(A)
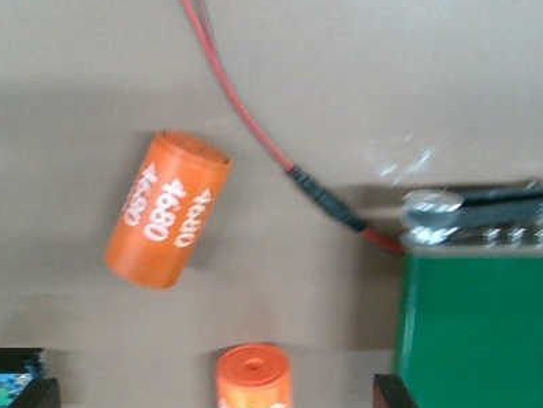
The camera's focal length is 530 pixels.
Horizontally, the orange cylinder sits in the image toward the left.
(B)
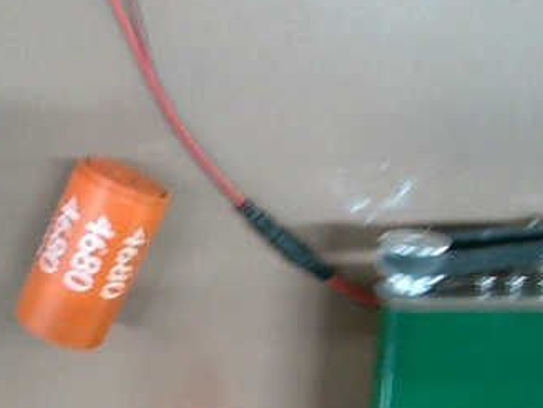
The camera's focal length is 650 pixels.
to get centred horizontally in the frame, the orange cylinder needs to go right.
